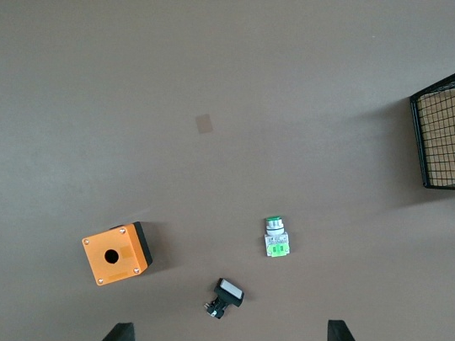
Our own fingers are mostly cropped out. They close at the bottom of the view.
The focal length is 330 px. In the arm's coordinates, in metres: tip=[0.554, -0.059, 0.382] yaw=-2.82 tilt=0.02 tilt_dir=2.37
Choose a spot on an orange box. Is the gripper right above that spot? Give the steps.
Orange box: pixel (117, 252)
Going straight down, the gripper lands at: (246, 219)
Error right in the image: about -0.195 m
Error up in the image: about -0.037 m
Image right, in the arm's axes = (cos(yaw), sin(yaw)) = (cos(-2.82), sin(-2.82)) = (-0.949, -0.316)
Image up, in the arm's axes = (-sin(yaw), cos(yaw)) = (0.316, -0.949)
Move = error right * image right + error up * image up = -0.195 * (-0.949, -0.316) + (-0.037) * (0.316, -0.949) = (0.173, 0.097) m
New position = tip + move = (0.554, -0.059) + (0.173, 0.097) = (0.727, 0.038) m
Distance to move = sqrt(0.173^2 + 0.097^2) = 0.198 m
Lined up (within 0.02 m)? 0.198 >= 0.02, so no
